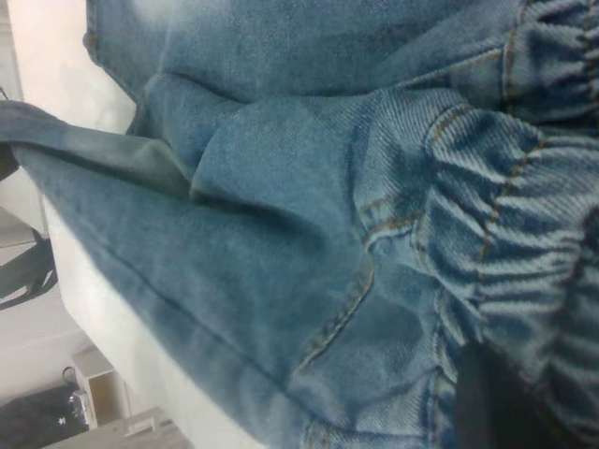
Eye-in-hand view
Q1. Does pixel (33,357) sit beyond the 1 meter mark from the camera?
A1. Yes.

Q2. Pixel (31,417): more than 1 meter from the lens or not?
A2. Yes.

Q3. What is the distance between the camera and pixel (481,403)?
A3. ~0.1 meters.

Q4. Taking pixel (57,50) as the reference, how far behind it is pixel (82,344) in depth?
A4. ~2.6 meters.

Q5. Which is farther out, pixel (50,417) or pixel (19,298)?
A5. Pixel (50,417).

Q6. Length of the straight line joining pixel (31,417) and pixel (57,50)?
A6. ~3.1 meters.

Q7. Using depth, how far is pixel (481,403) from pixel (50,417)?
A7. ~3.6 meters.

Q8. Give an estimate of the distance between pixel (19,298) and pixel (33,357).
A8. ~1.1 meters.

